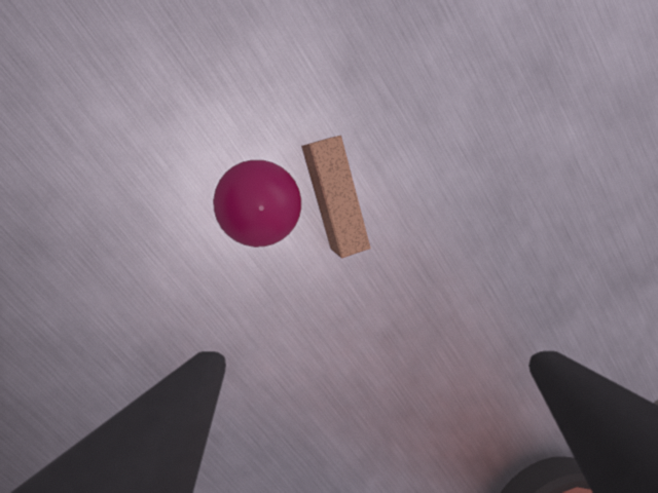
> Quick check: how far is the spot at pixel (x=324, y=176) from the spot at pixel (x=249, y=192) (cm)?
4
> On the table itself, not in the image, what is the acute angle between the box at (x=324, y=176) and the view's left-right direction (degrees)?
74
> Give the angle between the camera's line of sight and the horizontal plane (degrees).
73
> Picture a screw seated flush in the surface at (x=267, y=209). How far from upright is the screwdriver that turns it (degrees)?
8
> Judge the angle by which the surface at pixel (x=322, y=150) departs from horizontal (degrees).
0
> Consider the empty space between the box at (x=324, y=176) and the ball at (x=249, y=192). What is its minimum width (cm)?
1
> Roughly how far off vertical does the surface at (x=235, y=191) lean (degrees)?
52
